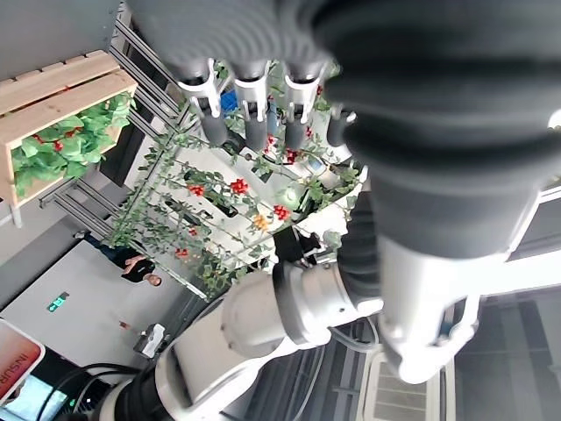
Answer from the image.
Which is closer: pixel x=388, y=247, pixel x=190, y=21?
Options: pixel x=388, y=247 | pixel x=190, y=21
pixel x=190, y=21
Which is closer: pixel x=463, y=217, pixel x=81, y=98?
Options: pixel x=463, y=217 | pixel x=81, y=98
pixel x=463, y=217
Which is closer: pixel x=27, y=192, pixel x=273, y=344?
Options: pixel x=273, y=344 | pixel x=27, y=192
pixel x=273, y=344
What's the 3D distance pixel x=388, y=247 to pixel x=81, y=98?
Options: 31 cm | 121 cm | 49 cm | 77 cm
77 cm
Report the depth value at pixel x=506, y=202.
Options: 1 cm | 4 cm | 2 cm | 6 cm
6 cm
